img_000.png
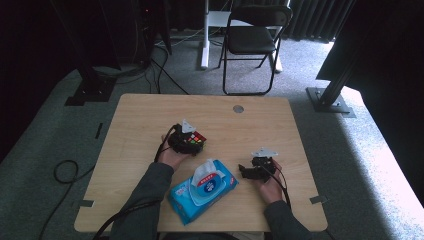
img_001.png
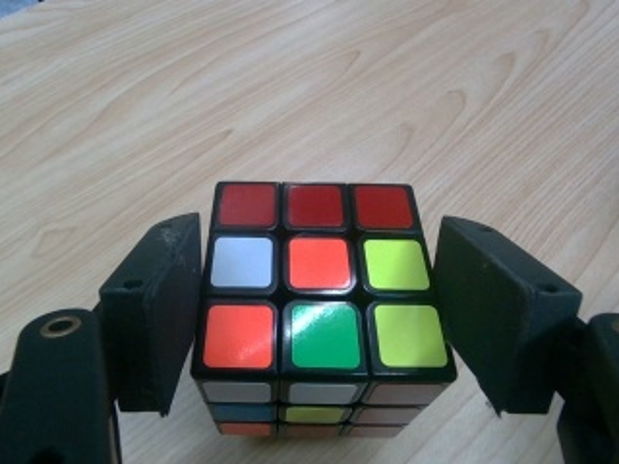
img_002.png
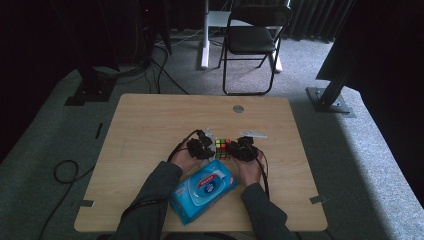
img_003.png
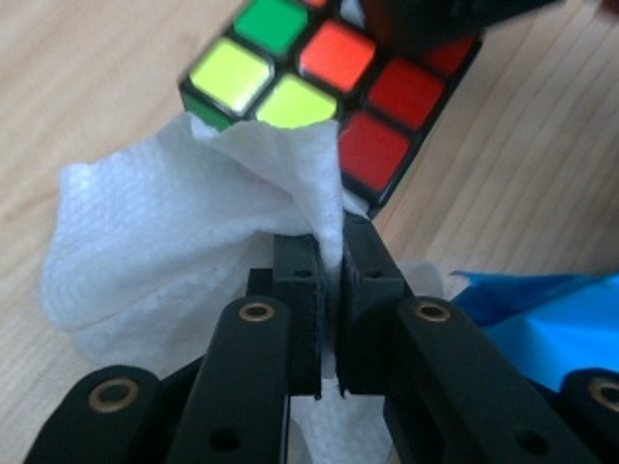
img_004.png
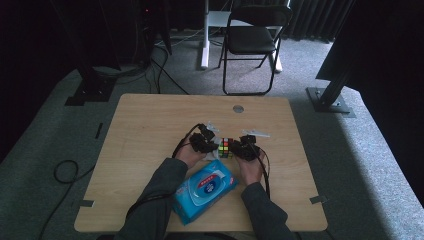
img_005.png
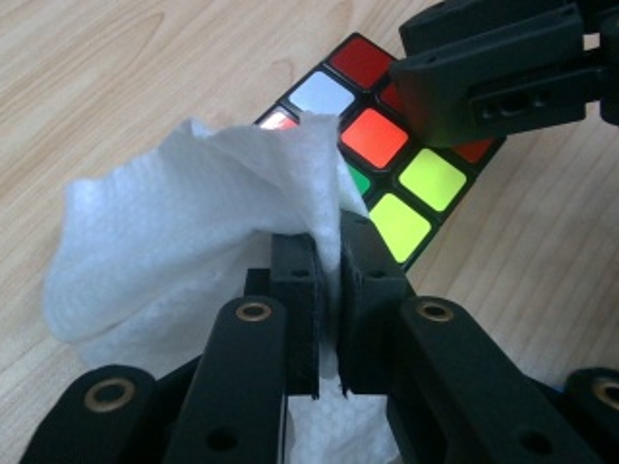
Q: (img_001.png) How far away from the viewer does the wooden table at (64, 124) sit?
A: Approximately 22.1 cm
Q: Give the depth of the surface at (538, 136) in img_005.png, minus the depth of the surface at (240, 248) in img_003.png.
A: 9.4 cm
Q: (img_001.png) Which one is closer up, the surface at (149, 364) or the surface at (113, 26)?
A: The surface at (149, 364)
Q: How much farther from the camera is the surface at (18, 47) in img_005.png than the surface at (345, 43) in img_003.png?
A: 7.6 cm
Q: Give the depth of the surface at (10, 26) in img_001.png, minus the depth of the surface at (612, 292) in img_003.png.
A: 19.1 cm
